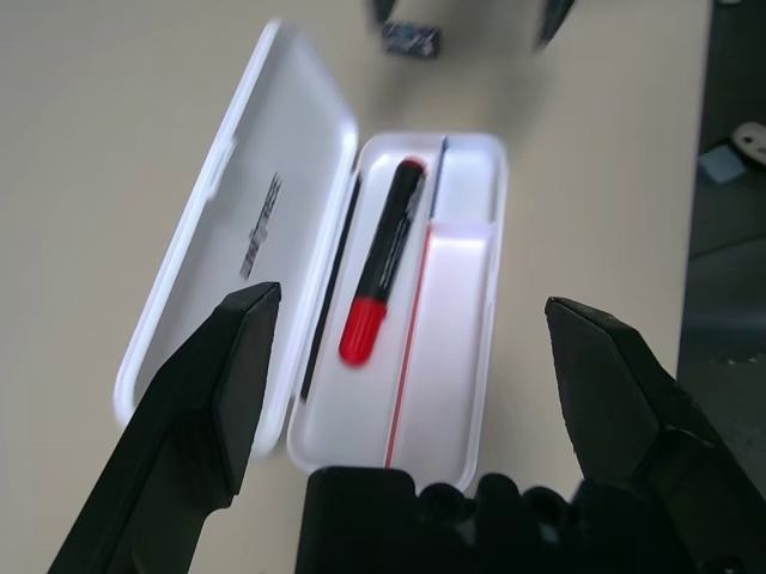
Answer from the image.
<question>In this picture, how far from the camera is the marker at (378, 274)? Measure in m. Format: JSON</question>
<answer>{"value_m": 0.245}</answer>
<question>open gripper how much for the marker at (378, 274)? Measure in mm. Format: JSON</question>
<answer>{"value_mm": 16}</answer>
